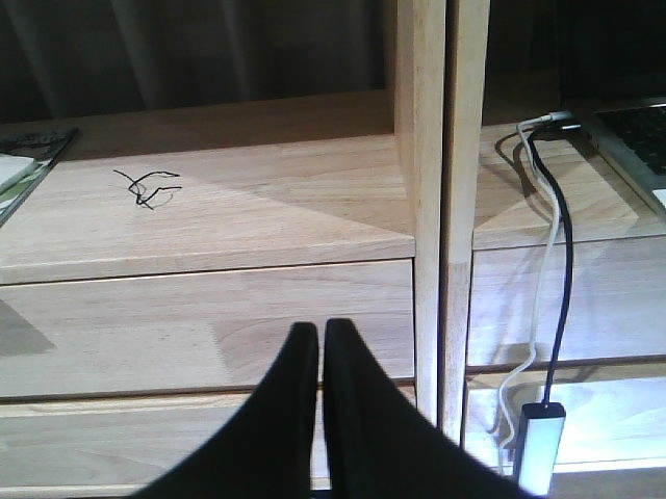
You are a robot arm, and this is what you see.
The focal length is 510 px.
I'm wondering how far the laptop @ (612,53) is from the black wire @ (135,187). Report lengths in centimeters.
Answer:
As the crow flies, the black wire @ (135,187) to the laptop @ (612,53) is 46.4 centimetres.
